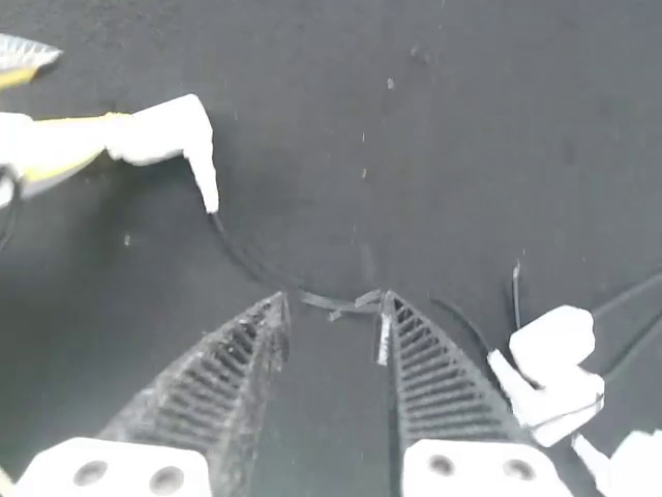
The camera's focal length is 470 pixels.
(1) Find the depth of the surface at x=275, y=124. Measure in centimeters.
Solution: The depth is 29.2 cm.
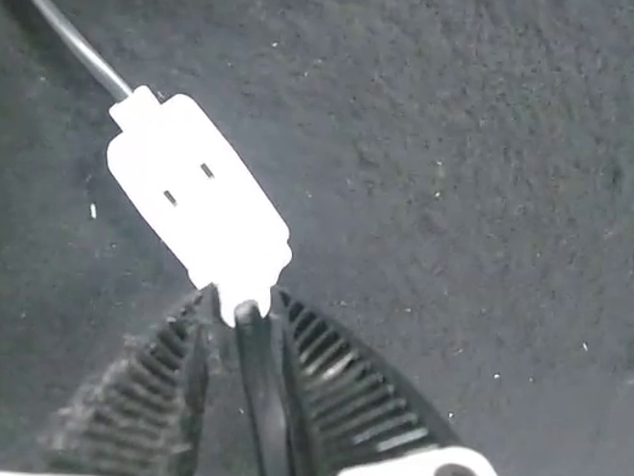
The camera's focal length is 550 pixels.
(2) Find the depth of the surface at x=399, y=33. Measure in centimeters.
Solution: The depth is 16.1 cm.
